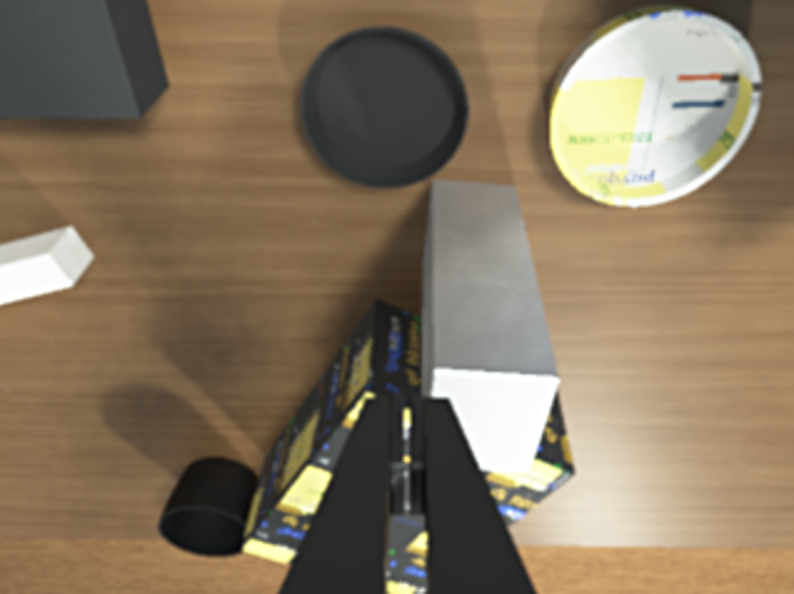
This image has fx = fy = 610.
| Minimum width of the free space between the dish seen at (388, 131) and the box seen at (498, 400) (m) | 0.007 |
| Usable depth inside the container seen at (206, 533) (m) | 0.042 |
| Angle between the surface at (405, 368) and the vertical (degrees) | 0 |
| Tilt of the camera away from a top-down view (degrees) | 39 |
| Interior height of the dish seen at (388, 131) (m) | 0.012 |
